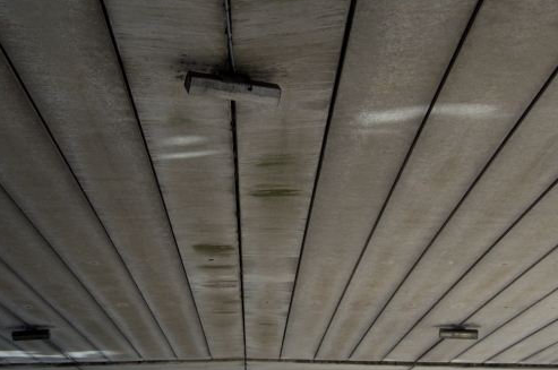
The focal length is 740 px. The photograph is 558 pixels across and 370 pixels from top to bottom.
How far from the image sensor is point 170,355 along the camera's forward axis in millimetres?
15615

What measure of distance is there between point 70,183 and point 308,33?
2952 mm

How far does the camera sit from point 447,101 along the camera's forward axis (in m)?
4.92

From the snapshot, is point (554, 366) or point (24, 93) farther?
point (554, 366)

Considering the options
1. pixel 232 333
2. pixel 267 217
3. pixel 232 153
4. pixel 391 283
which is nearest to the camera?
pixel 232 153

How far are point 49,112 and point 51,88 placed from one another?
0.34 meters

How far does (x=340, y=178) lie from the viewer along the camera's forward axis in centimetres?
617

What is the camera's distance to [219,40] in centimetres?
408

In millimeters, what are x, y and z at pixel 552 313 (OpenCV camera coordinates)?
(4207, 1999, 11628)

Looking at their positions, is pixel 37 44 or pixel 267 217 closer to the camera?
pixel 37 44

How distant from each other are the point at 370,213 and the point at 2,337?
8811 millimetres

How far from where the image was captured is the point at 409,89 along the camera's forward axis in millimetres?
4760

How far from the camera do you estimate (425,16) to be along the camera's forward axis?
3977mm

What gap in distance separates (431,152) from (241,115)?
1.60 meters

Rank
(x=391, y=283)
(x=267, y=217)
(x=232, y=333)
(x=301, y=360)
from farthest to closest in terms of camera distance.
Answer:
(x=301, y=360) → (x=232, y=333) → (x=391, y=283) → (x=267, y=217)

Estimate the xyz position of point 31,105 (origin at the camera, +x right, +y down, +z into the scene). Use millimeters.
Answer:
(-1622, -517, 4799)

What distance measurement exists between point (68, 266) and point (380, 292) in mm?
4194

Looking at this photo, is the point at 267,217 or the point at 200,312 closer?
the point at 267,217

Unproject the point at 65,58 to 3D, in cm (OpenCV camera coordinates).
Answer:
(-123, -73, 426)

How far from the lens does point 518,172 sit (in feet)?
20.2

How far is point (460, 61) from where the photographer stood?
443 centimetres

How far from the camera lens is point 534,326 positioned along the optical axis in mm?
12676

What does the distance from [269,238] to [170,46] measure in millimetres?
3836
